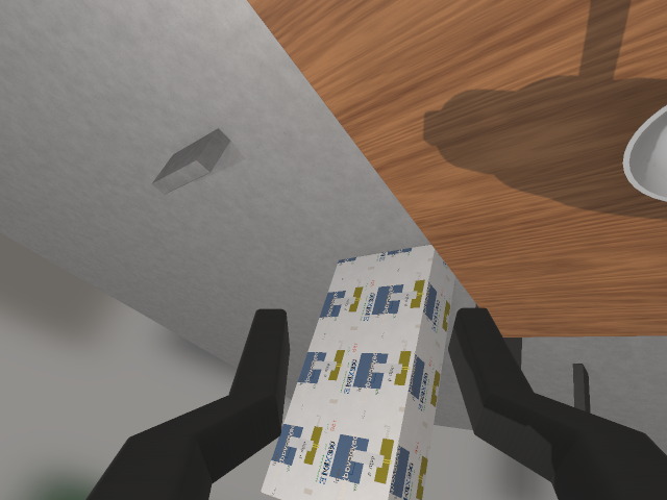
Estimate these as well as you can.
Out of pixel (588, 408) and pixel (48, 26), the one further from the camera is pixel (588, 408).
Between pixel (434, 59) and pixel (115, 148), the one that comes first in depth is pixel (434, 59).
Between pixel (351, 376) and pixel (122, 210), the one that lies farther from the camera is pixel (122, 210).
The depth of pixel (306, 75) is 0.27 metres.
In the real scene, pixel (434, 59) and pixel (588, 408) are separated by 2.81 metres, point to point.
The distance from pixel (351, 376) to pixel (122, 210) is 1.84 metres.
